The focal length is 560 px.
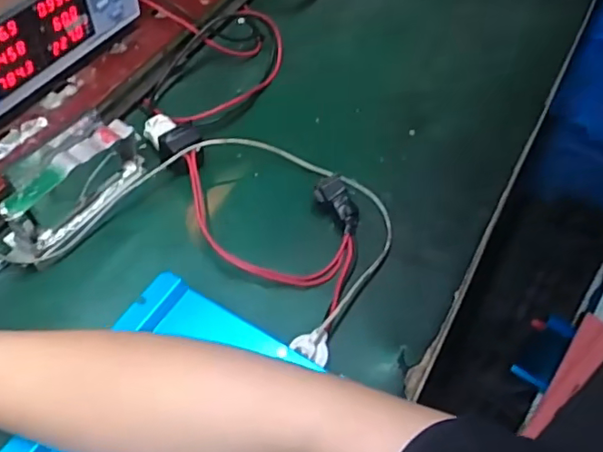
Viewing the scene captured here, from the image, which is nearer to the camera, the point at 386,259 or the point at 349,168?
the point at 386,259

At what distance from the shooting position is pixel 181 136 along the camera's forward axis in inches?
21.34

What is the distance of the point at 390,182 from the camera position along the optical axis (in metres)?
0.577

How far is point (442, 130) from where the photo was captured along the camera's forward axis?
61.5 centimetres

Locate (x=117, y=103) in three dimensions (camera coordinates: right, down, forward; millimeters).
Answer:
(-198, -133, 594)

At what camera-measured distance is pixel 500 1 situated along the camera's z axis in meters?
0.793

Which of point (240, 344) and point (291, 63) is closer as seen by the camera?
point (240, 344)

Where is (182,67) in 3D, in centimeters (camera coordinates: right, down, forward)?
(-14.5, -19.2, 67.0)

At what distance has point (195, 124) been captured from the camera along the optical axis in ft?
1.853

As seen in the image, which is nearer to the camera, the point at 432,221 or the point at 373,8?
the point at 432,221

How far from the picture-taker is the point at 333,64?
0.716 m

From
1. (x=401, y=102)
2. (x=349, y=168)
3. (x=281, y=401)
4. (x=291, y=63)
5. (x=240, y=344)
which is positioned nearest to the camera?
(x=281, y=401)

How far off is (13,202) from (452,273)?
38.3 cm

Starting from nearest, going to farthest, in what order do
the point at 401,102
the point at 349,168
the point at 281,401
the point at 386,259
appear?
the point at 281,401 → the point at 386,259 → the point at 349,168 → the point at 401,102

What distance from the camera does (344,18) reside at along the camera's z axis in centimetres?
76.7

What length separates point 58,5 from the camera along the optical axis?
50.7 centimetres

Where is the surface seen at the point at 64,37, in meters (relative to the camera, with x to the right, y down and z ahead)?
(-0.228, -0.181, 0.527)

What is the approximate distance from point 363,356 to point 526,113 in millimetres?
363

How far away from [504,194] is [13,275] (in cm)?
48.5

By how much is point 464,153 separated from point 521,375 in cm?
82.2

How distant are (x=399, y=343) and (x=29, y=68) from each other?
415 millimetres

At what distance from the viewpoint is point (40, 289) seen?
482 millimetres

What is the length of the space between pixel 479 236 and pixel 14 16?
46.8 cm
